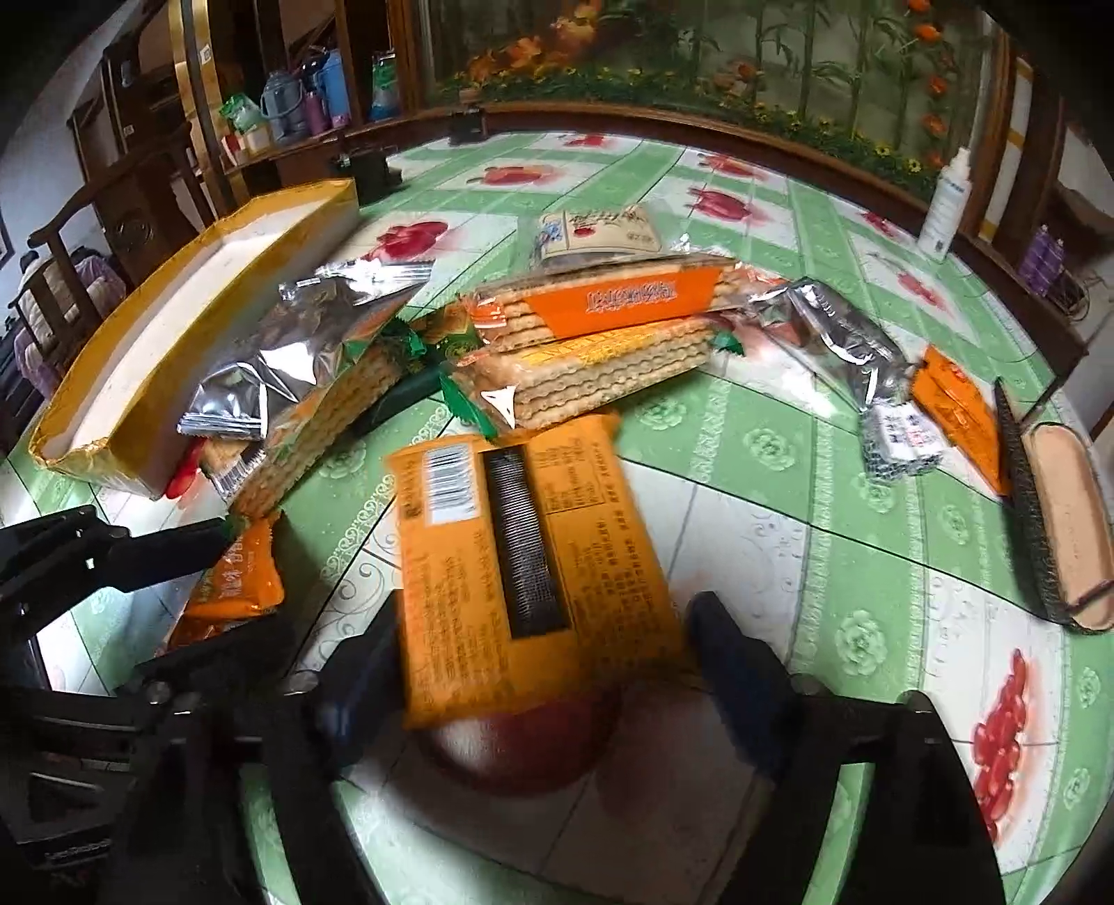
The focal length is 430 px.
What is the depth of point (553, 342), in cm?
14.1
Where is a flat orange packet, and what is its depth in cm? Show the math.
Pixel: (530, 551)
Opposite edges: (403, 586), (651, 548)
Apparent span = √((651 − 403)² + (586 − 548)²) = 251 px
Physical span ≈ 6.7 cm
Depth = focal length × physical span ÷ apparent span = 430 × 6.7 ÷ 251 = 11.5 cm
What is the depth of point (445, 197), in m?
0.322
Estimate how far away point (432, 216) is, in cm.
29.4
